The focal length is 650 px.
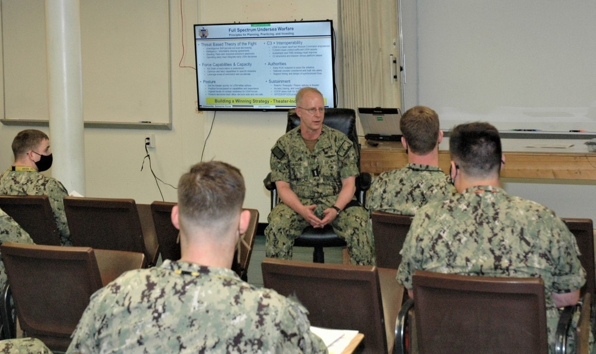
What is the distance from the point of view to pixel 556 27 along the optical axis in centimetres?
537

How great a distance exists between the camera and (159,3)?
6520mm

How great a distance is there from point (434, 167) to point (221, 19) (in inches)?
142

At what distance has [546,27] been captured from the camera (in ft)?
17.7

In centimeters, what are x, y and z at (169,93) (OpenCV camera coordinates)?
(-130, -84, 659)

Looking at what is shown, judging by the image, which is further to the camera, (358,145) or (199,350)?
(358,145)

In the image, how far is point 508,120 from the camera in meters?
5.60

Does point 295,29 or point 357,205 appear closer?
point 357,205

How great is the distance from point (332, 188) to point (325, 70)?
1.77 metres

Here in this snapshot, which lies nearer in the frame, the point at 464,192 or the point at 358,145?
the point at 464,192

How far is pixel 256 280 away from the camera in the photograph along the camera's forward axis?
15.6 ft

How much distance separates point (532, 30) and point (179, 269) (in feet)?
15.7

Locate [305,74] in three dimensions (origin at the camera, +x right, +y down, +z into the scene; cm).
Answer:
(7, -92, 584)

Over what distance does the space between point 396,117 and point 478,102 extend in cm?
113

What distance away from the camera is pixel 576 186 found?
5.50 m

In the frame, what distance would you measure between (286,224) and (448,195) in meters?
1.21

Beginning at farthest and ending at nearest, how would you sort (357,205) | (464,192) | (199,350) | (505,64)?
1. (505,64)
2. (357,205)
3. (464,192)
4. (199,350)

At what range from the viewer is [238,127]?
20.7 feet

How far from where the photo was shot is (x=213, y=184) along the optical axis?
4.99ft

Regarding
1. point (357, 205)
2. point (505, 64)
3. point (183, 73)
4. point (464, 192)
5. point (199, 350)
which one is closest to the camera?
point (199, 350)

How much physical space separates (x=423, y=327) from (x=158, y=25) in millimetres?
5265

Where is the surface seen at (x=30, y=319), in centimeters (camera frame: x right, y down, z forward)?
(-105, 56, 255)

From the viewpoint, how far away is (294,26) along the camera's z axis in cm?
582
